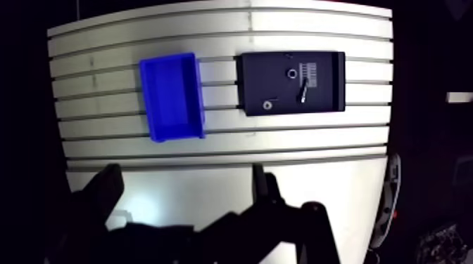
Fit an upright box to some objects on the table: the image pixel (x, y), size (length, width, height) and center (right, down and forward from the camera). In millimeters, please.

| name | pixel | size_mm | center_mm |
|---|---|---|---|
| blue plastic bin | [172, 86] | [165, 107, 73] | [-116, -66, 507] |

